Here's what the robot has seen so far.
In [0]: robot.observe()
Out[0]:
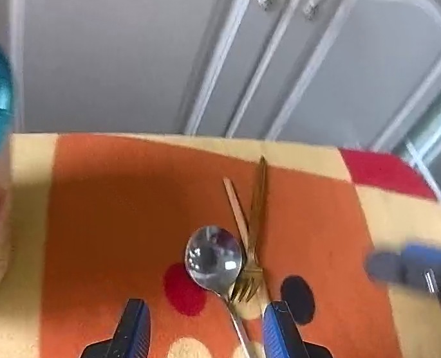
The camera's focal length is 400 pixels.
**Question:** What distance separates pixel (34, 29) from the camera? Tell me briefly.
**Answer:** Roughly 17.3 in from the viewpoint.

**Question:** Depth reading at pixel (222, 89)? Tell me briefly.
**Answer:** Close to 24.5 in.

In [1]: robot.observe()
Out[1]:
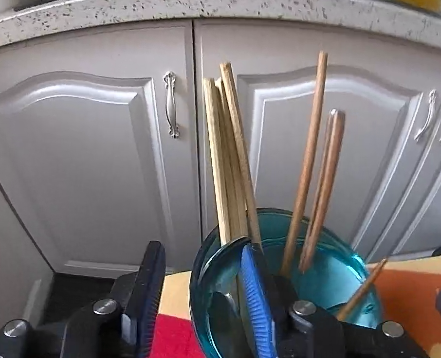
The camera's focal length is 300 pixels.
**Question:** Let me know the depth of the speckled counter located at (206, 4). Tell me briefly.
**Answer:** I'd say 12.6 in.

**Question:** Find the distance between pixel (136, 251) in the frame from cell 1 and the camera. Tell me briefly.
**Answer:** It's about 27.1 in away.

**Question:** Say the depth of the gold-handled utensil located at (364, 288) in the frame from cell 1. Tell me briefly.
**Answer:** I'd estimate 6.7 in.

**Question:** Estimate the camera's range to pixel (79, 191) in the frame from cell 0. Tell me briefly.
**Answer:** The depth is 10.4 in.

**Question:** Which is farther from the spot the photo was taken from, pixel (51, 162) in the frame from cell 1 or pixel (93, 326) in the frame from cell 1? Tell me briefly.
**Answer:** Pixel (51, 162) in the frame from cell 1 is farther.

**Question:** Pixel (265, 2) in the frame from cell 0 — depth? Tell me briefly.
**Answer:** Depth: 19.7 in.

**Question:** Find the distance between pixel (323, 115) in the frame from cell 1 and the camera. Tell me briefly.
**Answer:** Approximately 17.9 in.

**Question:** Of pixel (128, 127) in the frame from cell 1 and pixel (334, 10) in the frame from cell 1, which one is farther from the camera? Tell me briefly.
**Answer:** Pixel (128, 127) in the frame from cell 1, it's more distant.

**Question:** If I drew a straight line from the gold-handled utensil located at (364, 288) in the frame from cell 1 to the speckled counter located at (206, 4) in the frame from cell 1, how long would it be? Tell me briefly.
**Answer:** They're about 13.3 in apart.

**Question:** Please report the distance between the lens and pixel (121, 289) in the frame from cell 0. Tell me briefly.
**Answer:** It's roughly 9.0 in from the lens.

